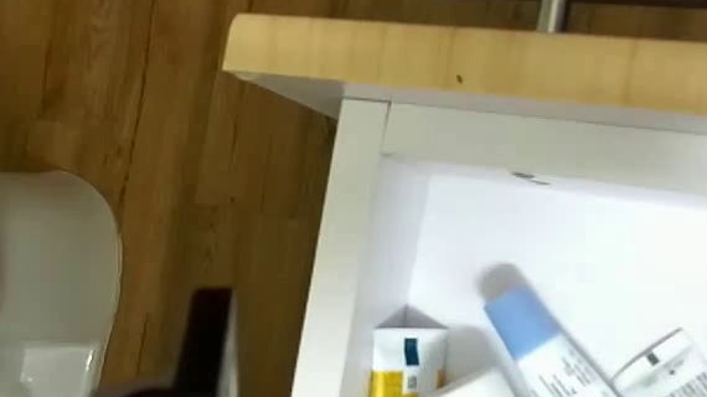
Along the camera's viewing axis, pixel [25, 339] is 117 centimetres out.
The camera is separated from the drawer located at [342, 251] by 28 centimetres.
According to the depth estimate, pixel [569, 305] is 30 centimetres from the camera.
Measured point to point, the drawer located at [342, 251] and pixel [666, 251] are 10 centimetres apart.
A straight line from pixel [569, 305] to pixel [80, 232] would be 103 centimetres long.
